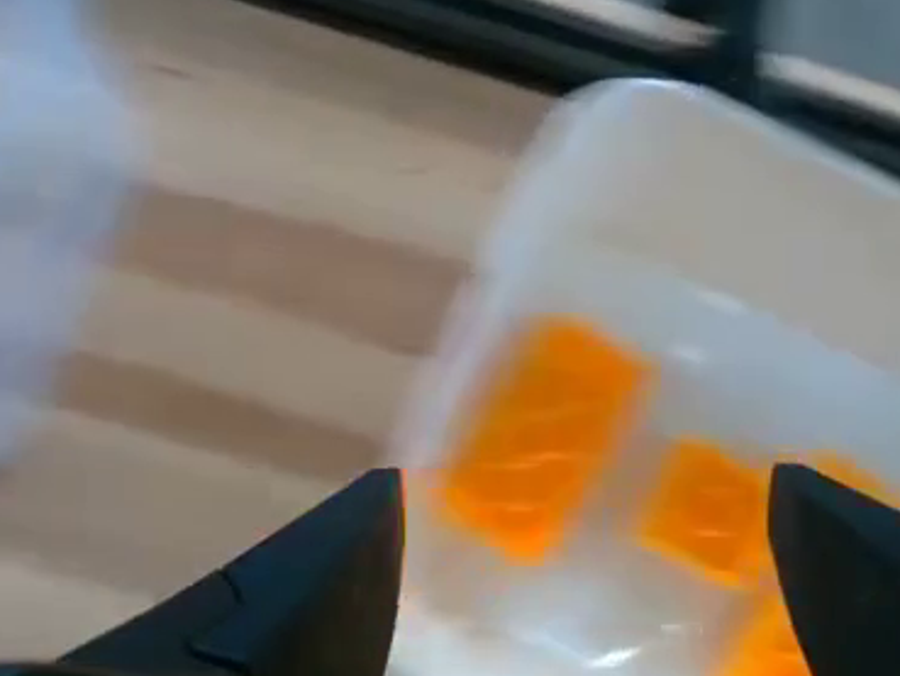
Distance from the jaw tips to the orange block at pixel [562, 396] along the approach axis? 0.114 m.
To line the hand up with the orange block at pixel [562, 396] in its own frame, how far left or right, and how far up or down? Right by 0.002 m and down by 0.034 m.
